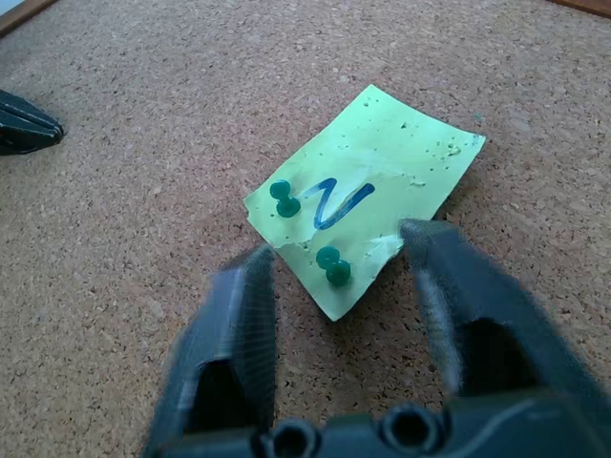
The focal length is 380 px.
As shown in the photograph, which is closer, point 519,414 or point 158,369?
point 519,414

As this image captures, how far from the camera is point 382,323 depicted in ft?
0.369

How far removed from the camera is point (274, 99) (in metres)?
0.161

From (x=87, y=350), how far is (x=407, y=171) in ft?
0.409

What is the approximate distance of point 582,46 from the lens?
0.463 ft

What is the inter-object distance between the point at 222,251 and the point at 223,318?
0.205 feet

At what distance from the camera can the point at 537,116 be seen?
0.428 feet

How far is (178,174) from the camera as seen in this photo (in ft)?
0.501

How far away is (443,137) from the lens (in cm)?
13.3

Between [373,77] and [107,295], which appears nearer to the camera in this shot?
[107,295]

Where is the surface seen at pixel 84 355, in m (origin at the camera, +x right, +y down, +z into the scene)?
(-0.072, 0.042, 0.124)

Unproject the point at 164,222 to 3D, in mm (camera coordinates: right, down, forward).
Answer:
(-52, -2, 143)

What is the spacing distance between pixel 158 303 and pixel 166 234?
27 mm

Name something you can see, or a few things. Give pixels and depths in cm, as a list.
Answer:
- green note (383, 181): 13.0 cm

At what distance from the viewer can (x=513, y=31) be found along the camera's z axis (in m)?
0.151

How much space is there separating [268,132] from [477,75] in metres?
0.085

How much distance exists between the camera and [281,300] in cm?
12.2
